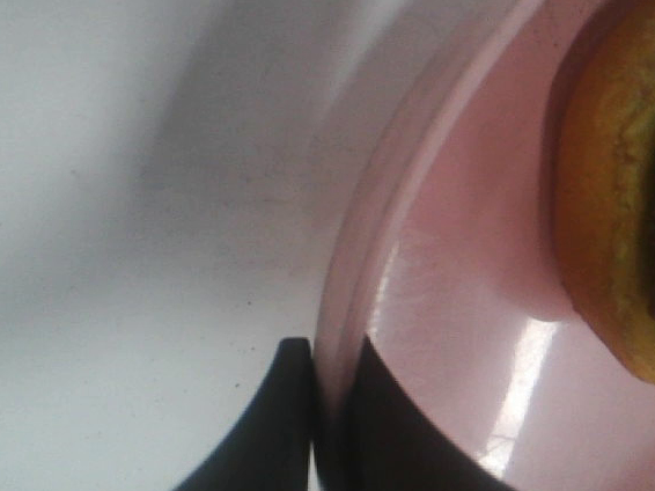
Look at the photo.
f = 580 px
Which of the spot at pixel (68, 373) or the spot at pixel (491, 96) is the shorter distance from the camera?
the spot at pixel (491, 96)
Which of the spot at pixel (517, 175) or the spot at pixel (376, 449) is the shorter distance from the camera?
the spot at pixel (376, 449)
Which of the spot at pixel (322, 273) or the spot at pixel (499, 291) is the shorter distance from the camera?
the spot at pixel (499, 291)
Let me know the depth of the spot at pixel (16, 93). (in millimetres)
approx. 108 mm
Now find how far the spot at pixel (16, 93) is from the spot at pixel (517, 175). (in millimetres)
approx. 103 mm
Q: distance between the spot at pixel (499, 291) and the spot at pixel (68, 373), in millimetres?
approx. 104 mm
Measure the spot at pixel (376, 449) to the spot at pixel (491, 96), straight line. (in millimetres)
approx. 75 mm
